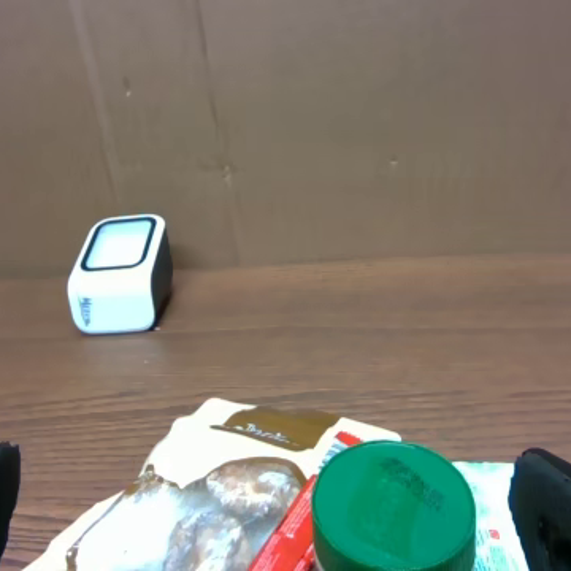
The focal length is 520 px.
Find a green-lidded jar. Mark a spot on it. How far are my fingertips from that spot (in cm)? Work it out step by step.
Where the fingertips would meet: at (265, 472), depth ≈ 9.5 cm
Green-lidded jar: at (392, 494), depth ≈ 20.9 cm
Ahead = object depth - fingertip depth = 20.9 - 9.5 = 11.4 cm
Right of the fingertips ≈ 5.2 cm
Down from the fingertips ≈ 5.1 cm
Straight-line distance = √(ahead² + right² + down²) = √(11.4² + 5.2² + 5.1²) = 13.5 cm
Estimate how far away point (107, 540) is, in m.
0.282
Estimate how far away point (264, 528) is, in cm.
27.1
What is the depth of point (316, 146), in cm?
58.1
